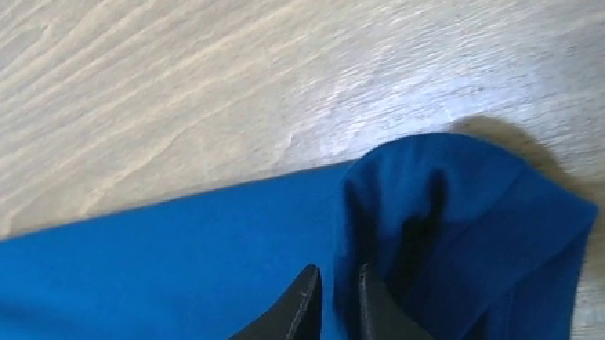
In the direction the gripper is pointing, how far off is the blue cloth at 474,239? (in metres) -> 0.011 meters.
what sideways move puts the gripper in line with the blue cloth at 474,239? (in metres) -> 0.039 meters right.
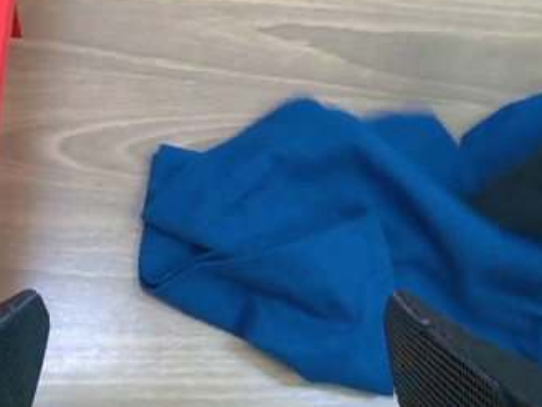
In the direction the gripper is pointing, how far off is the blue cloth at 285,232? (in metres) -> 0.112 meters.
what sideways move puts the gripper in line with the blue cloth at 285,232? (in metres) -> 0.028 meters right.
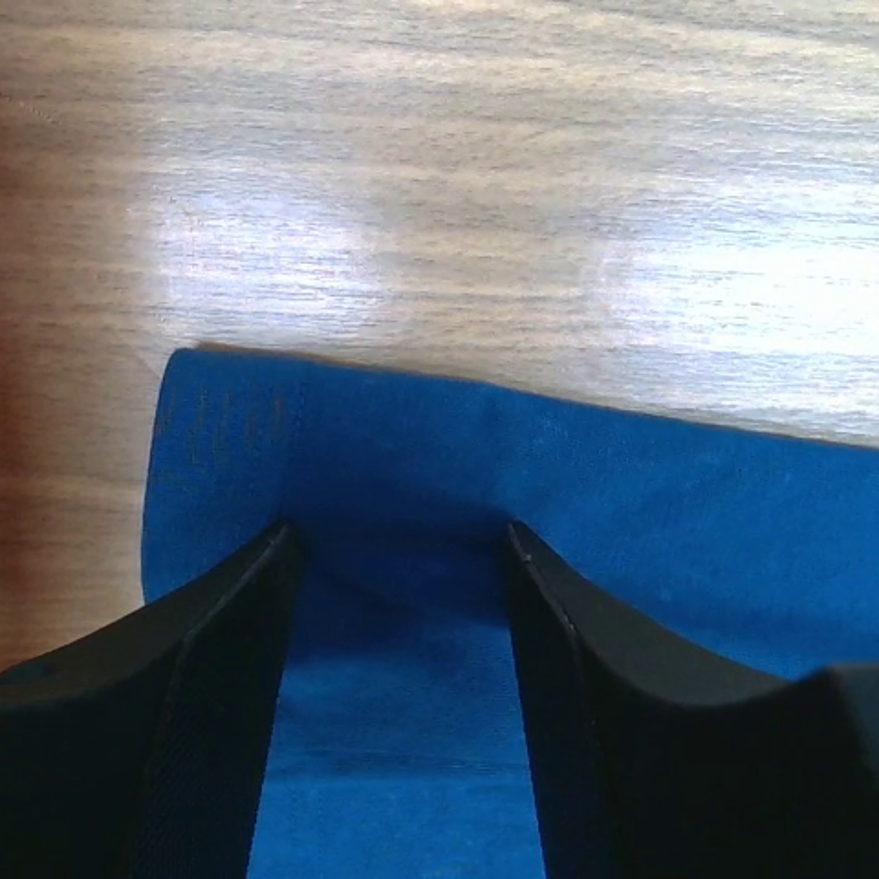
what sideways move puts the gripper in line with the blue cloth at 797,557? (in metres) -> 0.086 meters right.
